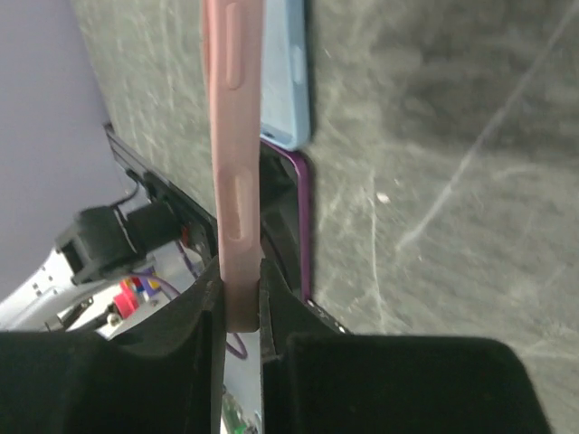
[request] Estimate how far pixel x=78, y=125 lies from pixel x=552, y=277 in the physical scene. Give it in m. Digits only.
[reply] 0.728
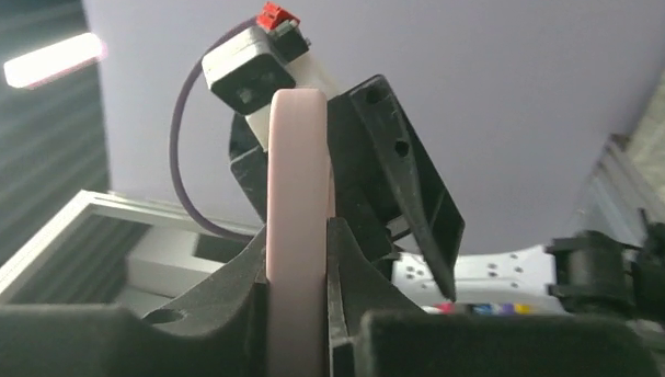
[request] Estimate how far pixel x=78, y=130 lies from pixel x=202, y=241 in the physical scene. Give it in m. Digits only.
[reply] 2.208
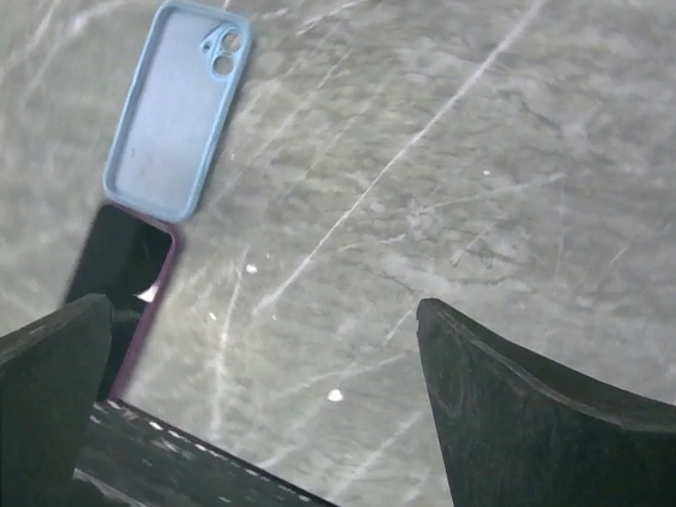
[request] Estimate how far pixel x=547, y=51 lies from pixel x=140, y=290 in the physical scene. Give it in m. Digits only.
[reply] 0.322
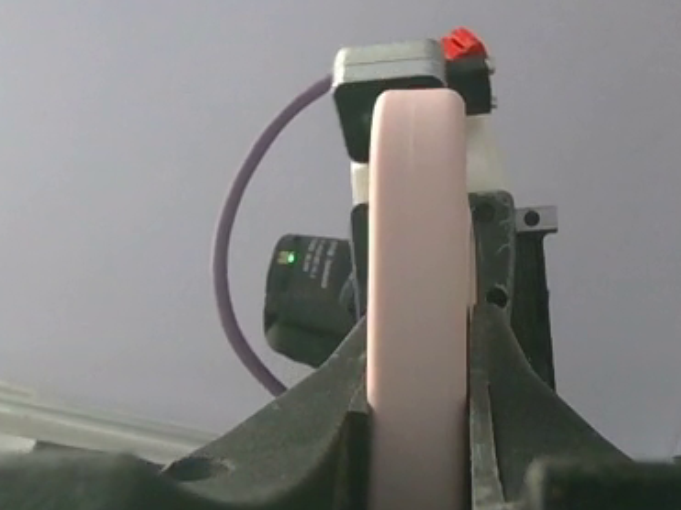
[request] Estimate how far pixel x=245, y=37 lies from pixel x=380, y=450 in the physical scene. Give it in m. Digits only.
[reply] 0.681
